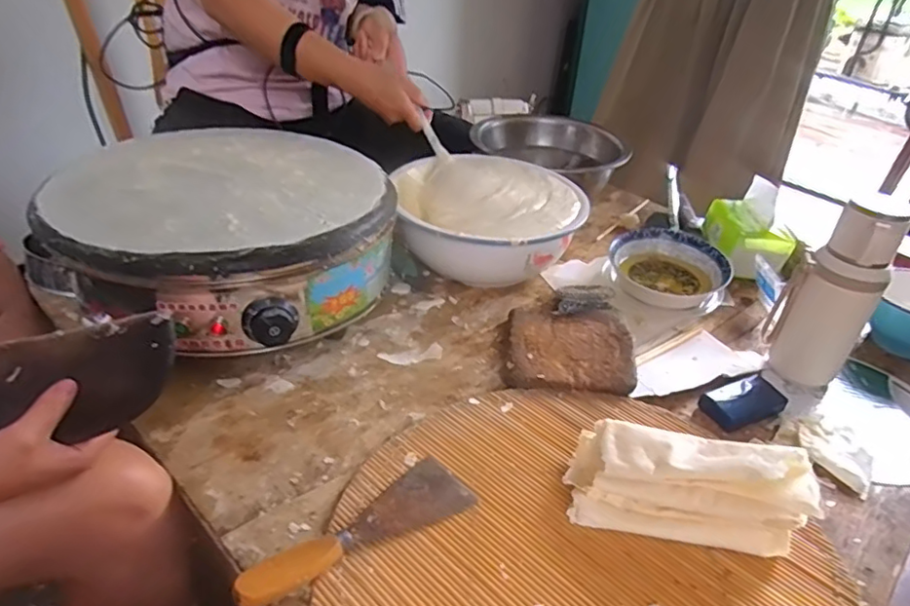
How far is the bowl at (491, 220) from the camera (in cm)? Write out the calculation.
Edge pixels: (398, 212), (590, 212)
True span ≈ 28.2 cm
Apparent span = 590 - 398 = 192 px
Focal length ≈ 580 px
Depth = focal length × true span / apparent span = 580 × 28.2 / 192 = 85.2 cm
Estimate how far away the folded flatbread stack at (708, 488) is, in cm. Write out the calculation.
Edge pixels: (564, 473), (821, 513)
True span ≈ 22.7 cm
Apparent span = √((821 - 564)² + (513 - 473)²) = 260 px
Depth = focal length × true span / apparent span = 580 × 22.7 / 260 = 50.6 cm
